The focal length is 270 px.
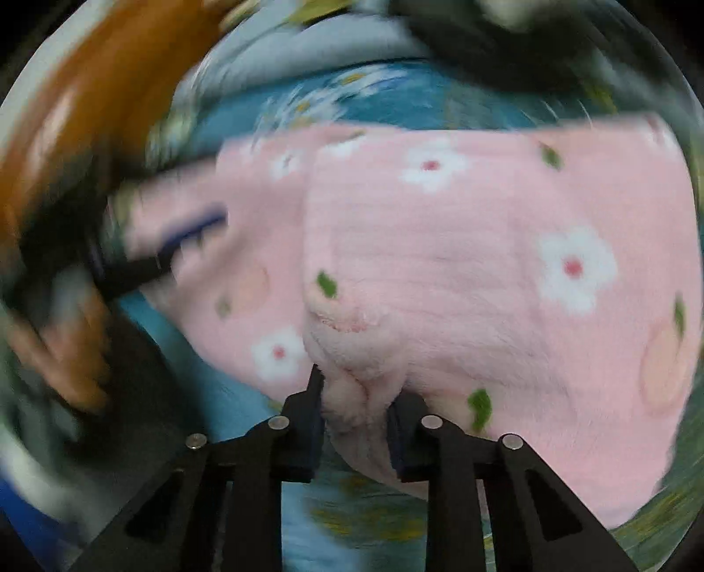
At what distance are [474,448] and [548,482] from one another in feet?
0.091

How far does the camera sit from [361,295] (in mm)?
124

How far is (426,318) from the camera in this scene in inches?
4.39

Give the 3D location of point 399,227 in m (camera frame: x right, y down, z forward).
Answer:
(0.023, -0.036, 0.126)

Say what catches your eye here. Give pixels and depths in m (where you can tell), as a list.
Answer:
- wooden headboard [88,115]
- garment [484,263]: 0.106 m

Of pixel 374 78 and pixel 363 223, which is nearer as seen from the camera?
pixel 363 223

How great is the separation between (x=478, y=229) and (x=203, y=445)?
5.39 inches

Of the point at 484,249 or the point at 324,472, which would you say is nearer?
the point at 484,249

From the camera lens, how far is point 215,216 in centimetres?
17.6

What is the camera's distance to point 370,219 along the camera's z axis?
0.134m

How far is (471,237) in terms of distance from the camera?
0.110m

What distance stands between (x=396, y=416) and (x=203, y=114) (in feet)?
2.170

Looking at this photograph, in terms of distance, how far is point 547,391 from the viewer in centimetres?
8.7

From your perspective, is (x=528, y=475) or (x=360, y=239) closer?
(x=528, y=475)

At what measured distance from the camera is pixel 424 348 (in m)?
0.108

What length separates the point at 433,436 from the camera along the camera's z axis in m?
0.071

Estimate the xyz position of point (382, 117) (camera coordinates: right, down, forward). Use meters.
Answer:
(0.030, -0.180, 0.217)

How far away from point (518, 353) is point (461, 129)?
0.190 metres
